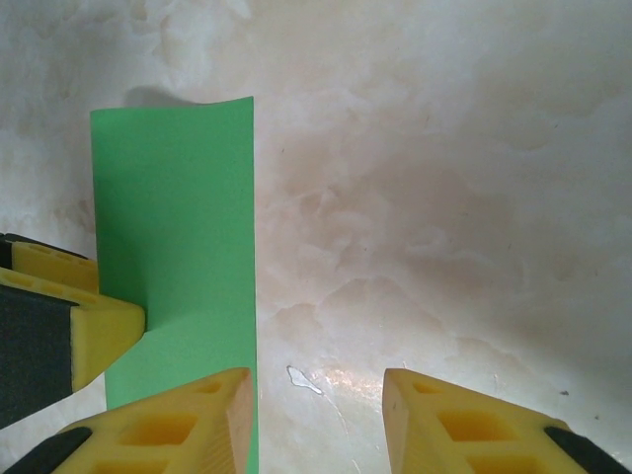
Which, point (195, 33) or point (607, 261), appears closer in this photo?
point (607, 261)

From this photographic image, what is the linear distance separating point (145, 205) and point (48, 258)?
0.061 metres

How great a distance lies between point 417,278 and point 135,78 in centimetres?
17.1

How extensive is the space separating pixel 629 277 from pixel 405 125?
7.0cm

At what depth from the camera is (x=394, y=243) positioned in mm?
124

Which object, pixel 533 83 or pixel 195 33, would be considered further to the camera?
pixel 195 33

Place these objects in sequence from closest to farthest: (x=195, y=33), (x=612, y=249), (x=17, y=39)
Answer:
(x=612, y=249) → (x=195, y=33) → (x=17, y=39)

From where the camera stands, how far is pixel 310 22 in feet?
0.441

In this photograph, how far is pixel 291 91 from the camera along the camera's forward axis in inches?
5.56

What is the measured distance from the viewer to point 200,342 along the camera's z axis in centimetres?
17.6

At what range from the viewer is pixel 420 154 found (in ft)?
0.383

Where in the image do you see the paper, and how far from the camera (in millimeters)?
(178, 227), 177 millimeters

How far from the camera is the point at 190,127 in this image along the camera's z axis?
17.0 cm

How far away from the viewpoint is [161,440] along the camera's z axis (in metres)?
0.073

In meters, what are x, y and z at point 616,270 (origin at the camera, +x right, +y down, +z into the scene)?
(0.072, 0.007, 0.092)

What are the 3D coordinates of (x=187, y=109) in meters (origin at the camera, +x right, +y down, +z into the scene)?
(-0.057, -0.059, 0.172)

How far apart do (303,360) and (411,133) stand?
0.297 feet

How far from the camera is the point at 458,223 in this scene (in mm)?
112
